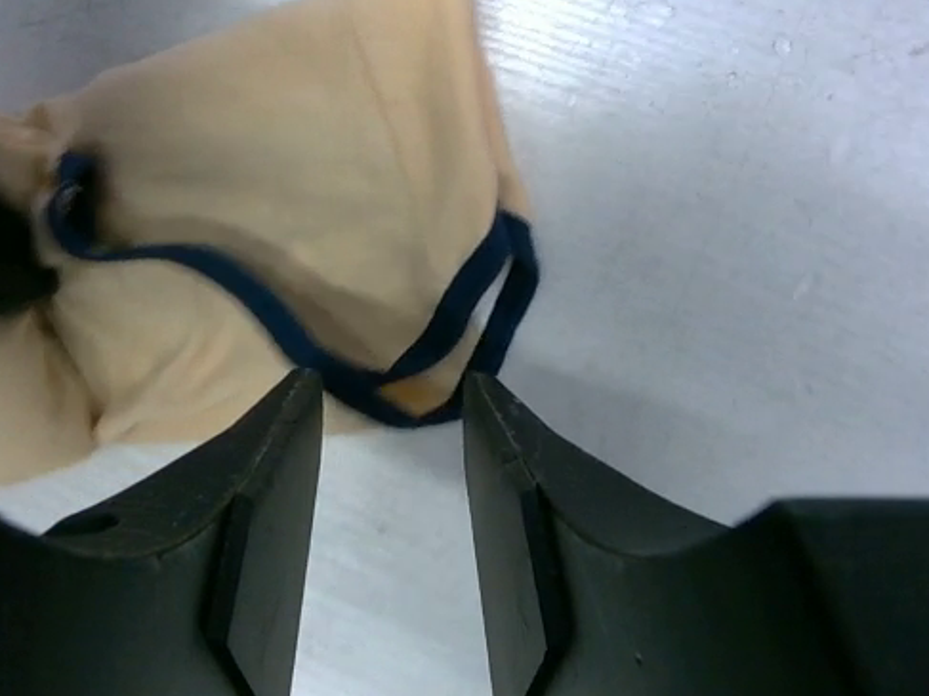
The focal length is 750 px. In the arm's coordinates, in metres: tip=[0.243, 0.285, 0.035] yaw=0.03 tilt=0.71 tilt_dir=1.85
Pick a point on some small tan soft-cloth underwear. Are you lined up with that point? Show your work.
Small tan soft-cloth underwear: at (317, 142)
Going straight down, the gripper lands at: (406, 336)
Offset right in the image ≈ -0.021 m
Offset up in the image ≈ 0.046 m
Image right, in the arm's axes = (cos(yaw), sin(yaw)) = (cos(0.03), sin(0.03)) = (1.000, 0.030)
Image up, in the arm's axes = (-sin(yaw), cos(yaw)) = (-0.030, 1.000)
Move = offset right × image right + offset up × image up = -0.021 × (1.000, 0.030) + 0.046 × (-0.030, 1.000) = (-0.022, 0.045) m
New position = tip + move = (0.243, 0.285) + (-0.022, 0.045) = (0.221, 0.330) m
Distance to move = √((-0.022)² + 0.045²) = 0.050 m
Lined up (within 0.02 m)? 0.050 ≥ 0.02, so no
